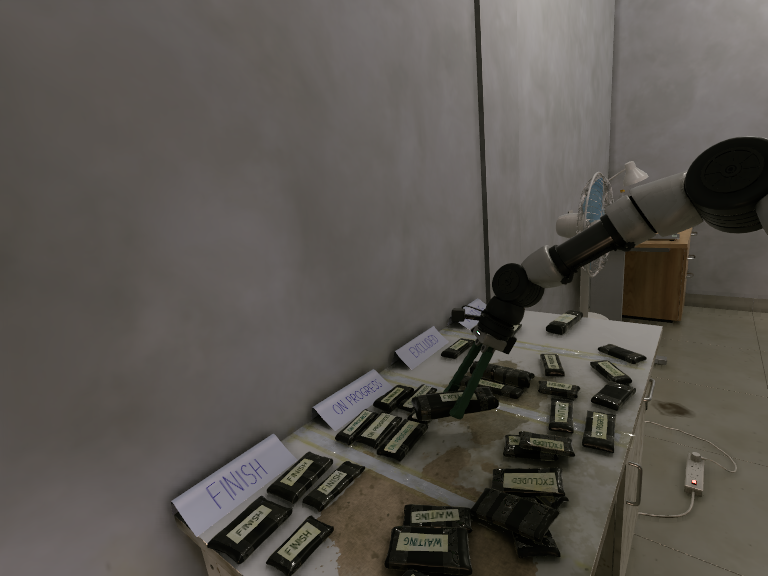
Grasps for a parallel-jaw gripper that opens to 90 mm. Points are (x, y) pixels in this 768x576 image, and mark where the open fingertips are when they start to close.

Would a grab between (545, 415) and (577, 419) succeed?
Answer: Yes

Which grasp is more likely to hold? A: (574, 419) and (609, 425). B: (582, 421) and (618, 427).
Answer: B

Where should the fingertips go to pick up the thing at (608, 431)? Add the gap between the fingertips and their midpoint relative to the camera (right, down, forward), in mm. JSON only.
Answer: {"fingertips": [[579, 429], [620, 437]], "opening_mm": 70, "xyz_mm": [413, 278, 786]}

